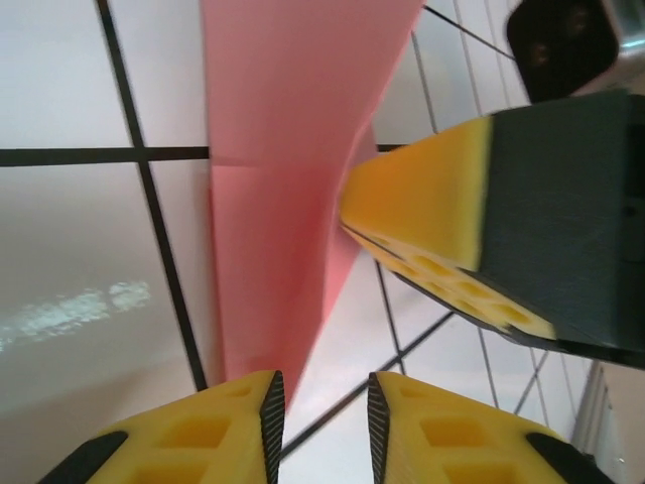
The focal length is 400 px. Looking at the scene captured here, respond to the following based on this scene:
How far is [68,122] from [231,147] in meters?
0.048

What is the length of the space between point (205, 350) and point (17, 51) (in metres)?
0.086

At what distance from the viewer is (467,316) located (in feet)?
0.442

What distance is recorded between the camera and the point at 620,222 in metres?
0.086

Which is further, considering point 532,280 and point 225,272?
point 225,272

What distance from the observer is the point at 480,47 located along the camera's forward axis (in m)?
0.362

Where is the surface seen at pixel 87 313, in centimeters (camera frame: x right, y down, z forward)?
(-5.5, 1.6, 9.4)

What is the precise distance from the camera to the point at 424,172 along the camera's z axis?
0.308 ft

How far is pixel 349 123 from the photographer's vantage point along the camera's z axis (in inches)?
7.32

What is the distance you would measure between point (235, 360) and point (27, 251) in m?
0.061

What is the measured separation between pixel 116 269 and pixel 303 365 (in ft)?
0.237

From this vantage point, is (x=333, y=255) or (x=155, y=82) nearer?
(x=155, y=82)

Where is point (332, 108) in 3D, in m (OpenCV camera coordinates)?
(0.005, -0.061, 0.177)

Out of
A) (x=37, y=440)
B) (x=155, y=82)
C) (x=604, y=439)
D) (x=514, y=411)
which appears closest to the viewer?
(x=37, y=440)

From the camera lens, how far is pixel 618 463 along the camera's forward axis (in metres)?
0.573

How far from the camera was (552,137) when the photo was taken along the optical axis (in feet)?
0.286

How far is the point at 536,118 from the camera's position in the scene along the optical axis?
3.45 inches

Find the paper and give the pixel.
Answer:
(267, 202)
